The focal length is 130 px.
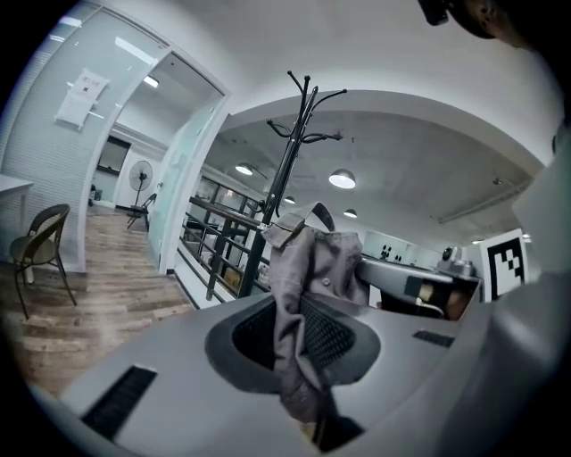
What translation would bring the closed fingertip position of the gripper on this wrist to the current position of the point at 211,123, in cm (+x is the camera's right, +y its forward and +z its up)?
(-89.3, 110.2, 126.1)

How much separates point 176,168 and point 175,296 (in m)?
1.496

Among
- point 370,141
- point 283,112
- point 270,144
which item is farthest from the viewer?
point 270,144

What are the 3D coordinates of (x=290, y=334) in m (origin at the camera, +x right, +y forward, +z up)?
(0.003, 0.101, -0.094)

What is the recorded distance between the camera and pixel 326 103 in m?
0.912

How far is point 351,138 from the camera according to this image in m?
2.441

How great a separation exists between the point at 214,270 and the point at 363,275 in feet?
4.175

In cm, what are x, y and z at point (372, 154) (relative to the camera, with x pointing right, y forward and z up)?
(202.3, 266.9, 173.0)

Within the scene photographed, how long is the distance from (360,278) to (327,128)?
10.637 feet

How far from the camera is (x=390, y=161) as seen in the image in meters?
2.592

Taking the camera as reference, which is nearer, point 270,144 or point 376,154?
point 376,154

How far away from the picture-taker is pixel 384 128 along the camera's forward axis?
1.846 metres

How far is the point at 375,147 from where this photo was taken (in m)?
2.424

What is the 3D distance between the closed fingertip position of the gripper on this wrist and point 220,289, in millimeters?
1656

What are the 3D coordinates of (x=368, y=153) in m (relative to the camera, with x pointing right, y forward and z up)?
(1.913, 2.684, 1.769)

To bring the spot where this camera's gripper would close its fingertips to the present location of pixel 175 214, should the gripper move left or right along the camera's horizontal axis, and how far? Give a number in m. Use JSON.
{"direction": "left", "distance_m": 1.251}

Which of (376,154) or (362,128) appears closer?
(362,128)

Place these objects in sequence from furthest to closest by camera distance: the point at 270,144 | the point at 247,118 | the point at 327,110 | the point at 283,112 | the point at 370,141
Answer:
the point at 270,144 > the point at 370,141 > the point at 247,118 > the point at 283,112 > the point at 327,110

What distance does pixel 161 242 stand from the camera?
122.7cm

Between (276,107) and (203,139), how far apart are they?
0.871 meters

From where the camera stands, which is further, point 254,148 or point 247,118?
point 254,148

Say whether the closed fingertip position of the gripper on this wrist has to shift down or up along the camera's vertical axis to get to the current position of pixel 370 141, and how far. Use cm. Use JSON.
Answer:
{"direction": "up", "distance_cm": 187.9}

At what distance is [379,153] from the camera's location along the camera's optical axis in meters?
2.546

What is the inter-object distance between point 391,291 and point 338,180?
261.9 centimetres

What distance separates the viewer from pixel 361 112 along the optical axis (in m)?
1.740

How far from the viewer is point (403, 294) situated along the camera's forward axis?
0.299ft

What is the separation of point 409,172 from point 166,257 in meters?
5.050
